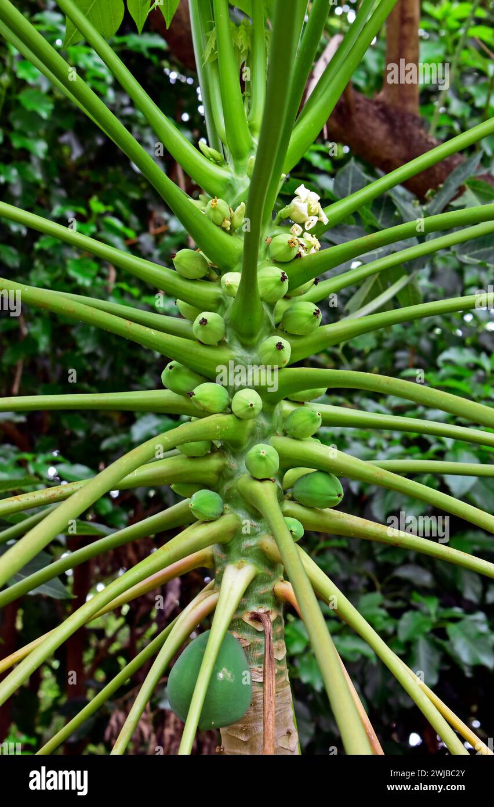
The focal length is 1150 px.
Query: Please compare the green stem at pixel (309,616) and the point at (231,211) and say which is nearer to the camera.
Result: the green stem at pixel (309,616)
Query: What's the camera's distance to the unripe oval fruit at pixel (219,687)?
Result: 1.55 m
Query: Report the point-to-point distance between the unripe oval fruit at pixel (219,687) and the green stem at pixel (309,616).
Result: 0.23 m
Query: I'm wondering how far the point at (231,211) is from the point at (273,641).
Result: 0.66 m
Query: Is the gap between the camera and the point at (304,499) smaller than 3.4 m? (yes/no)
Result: yes
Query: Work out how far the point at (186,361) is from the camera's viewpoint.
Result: 1.71 m
